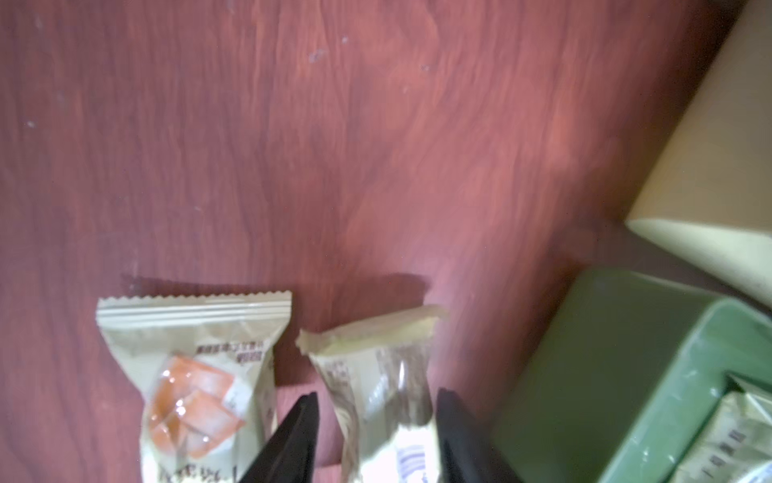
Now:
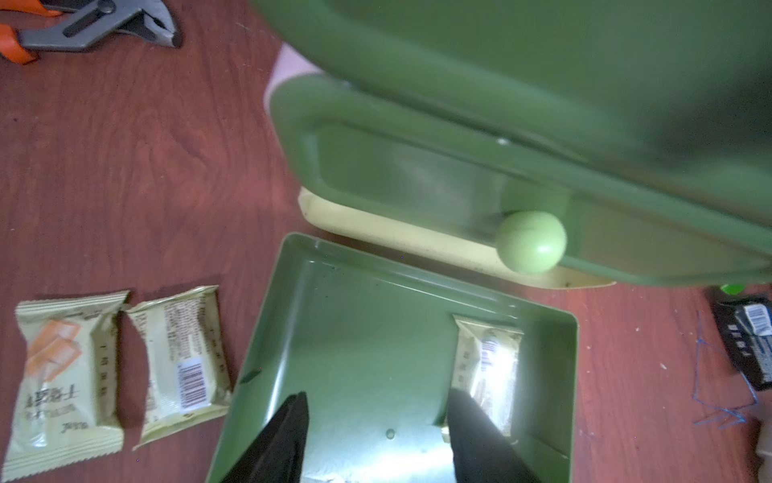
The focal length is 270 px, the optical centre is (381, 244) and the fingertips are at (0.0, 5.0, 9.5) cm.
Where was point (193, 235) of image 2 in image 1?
[398, 195]
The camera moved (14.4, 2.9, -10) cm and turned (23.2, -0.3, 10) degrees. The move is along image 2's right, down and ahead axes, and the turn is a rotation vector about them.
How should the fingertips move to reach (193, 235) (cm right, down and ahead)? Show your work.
Same point in image 1: (398, 195)
Lens distortion: small
Corrected for the turn = (398, 195) rotated by (-23.2, 0.3, -10) degrees = (400, 303)
Parallax in x = 400 − 193 = 207 px
Pixels from centre = 400 − 381 = 19 px
Depth = (focal length × move right − pixels from centre × move ahead) / parallax = (270 × 14.4 − 19 × (-10)) / 207 = (3888 − (-190)) / 207 = 4078 / 207 = 19.7 cm
Right of the camera = (x − centre x) × depth / focal length = (193 − 381) × 19.7 / 270 = -13.7 cm
Down from the camera = (y − centre y) × depth / focal length = (235 − 244) × 19.7 / 270 = -0.7 cm
From the fingertips = (right, down, depth) − fingertips = (-13.7, -0.7, 19.7) − (0.0, 5.0, 9.5) = (-13.7, -5.7, 10.2) cm
Between the fingers? no
